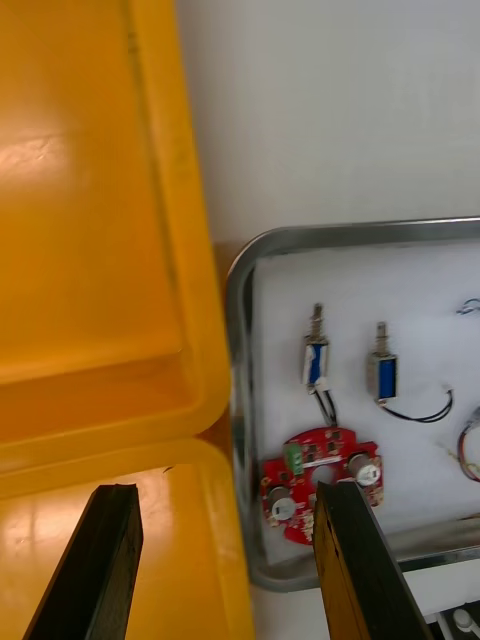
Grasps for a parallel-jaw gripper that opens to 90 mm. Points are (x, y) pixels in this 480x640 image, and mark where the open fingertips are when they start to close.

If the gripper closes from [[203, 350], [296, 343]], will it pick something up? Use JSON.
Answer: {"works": false, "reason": "finger_hits_object"}

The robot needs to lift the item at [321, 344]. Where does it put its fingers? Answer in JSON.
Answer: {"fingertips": [[282, 349], [337, 347]]}

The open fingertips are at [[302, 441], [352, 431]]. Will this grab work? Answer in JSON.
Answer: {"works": false, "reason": "misses"}

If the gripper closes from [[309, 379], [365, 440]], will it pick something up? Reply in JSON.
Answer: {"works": false, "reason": "misses"}

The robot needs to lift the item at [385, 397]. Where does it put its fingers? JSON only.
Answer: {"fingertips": [[353, 372], [402, 366]]}

